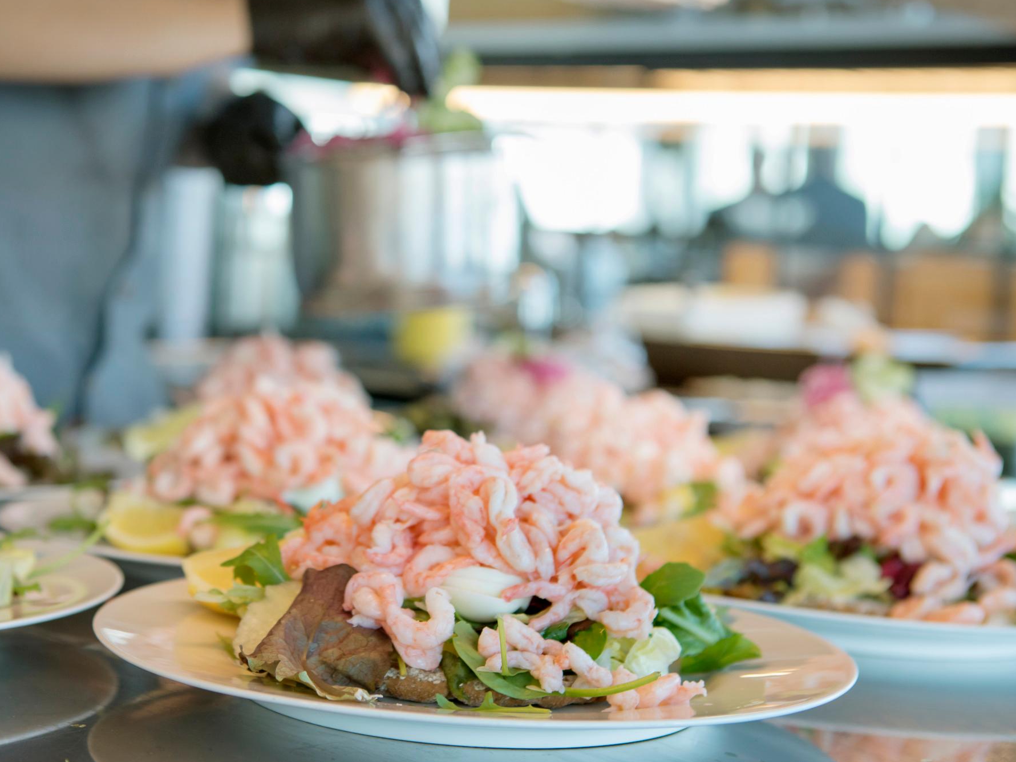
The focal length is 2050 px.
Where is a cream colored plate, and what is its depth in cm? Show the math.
Pixel: (728, 700)
Edge pixels: (94, 632), (847, 688)
Size in pixels = √((847 − 94)² + (688 − 632)²) = 755 px
Real size ≈ 28.8 cm
Depth = focal length × real size / size in pixels = 2050 × 28.8 / 755 = 78.2 cm
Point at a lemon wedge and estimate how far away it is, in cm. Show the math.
Pixel: (683, 543)
Edge pixels: (635, 537), (722, 546)
Size in pixels = √((722 − 635)² + (546 − 537)²) = 87 px
Real size ≈ 4.6 cm
Depth = focal length × real size / size in pixels = 2050 × 4.6 / 87 = 108.4 cm
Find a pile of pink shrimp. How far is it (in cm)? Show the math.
Pixel: (493, 535)
Edge pixels: (312, 510), (703, 688)
Size in pixels = √((703 − 312)² + (688 − 510)²) = 430 px
Real size ≈ 16.4 cm
Depth = focal length × real size / size in pixels = 2050 × 16.4 / 430 = 78.2 cm
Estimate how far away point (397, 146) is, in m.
1.227
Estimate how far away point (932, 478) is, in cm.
96.4
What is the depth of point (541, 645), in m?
0.768
